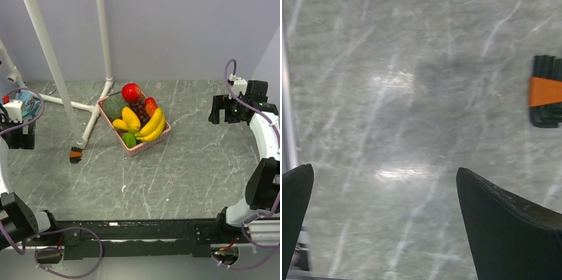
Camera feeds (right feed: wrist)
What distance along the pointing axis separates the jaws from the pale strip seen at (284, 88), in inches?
6.6

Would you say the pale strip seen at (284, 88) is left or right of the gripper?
left

